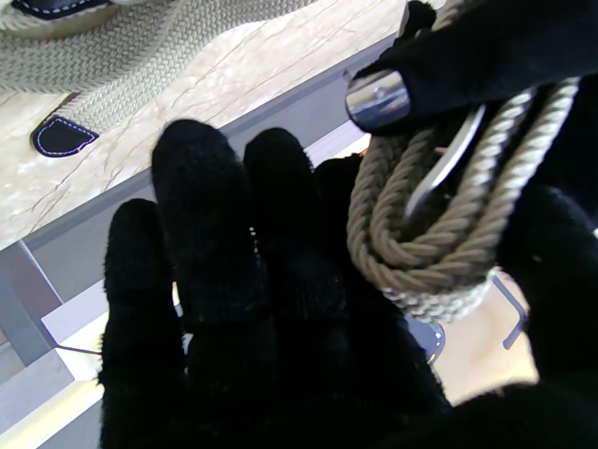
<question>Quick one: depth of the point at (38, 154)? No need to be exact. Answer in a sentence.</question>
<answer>The point at (38, 154) sits 27 centimetres from the camera.</answer>
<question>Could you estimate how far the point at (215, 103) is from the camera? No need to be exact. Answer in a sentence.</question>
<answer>The photo places the point at (215, 103) at a depth of 38 centimetres.</answer>
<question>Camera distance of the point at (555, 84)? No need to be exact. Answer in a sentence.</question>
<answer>The camera sees the point at (555, 84) at a depth of 8 centimetres.</answer>
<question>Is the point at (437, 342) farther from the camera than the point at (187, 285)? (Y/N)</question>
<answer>Y</answer>
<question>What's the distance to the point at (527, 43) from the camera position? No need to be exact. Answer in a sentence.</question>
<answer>The distance between the camera and the point at (527, 43) comes out to 7 centimetres.</answer>
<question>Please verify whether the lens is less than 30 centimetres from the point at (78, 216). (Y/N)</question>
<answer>N</answer>
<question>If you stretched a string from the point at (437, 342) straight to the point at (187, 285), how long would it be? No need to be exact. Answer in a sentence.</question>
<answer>The Euclidean distance from the point at (437, 342) to the point at (187, 285) measures 41 centimetres.</answer>
